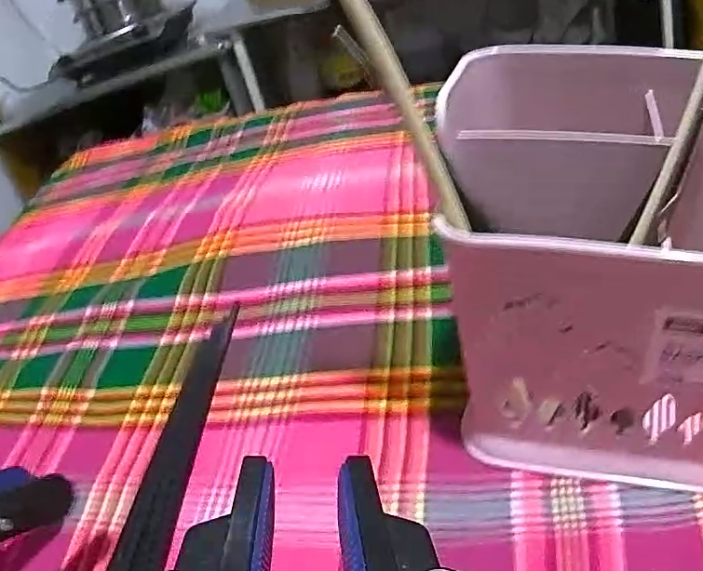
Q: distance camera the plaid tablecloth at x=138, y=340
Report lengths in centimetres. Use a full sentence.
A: Along the camera's viewing axis, the plaid tablecloth at x=138, y=340 is 34.4 centimetres out.
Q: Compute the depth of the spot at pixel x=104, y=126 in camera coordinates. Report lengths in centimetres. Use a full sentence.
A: The distance between the lens and the spot at pixel x=104, y=126 is 143.7 centimetres.
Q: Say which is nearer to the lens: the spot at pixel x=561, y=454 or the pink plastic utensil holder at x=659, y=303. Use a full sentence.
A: Of the spot at pixel x=561, y=454 and the pink plastic utensil holder at x=659, y=303, the camera is closer to the pink plastic utensil holder at x=659, y=303.
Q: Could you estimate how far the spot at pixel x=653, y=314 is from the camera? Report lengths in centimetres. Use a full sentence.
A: The range from the camera to the spot at pixel x=653, y=314 is 15.4 centimetres.
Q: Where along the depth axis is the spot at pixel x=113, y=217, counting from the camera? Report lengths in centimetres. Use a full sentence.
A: In camera coordinates, the spot at pixel x=113, y=217 has a depth of 51.3 centimetres.
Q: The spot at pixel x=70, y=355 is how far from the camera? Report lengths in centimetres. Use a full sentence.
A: The depth of the spot at pixel x=70, y=355 is 34.8 centimetres.
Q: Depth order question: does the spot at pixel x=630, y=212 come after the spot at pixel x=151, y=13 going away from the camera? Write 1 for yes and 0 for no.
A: 0
